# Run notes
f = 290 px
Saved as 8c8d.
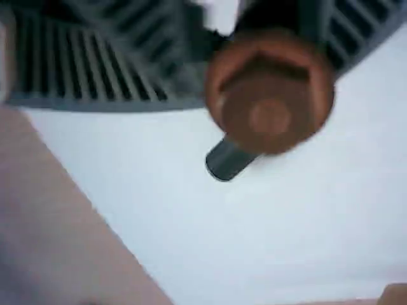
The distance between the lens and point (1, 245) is 17cm.
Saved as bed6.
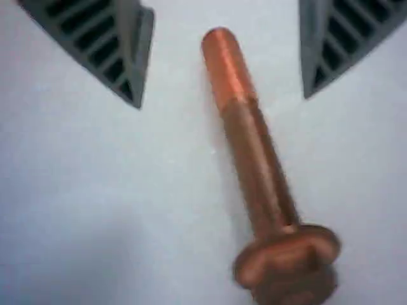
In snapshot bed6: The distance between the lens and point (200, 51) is 14cm.
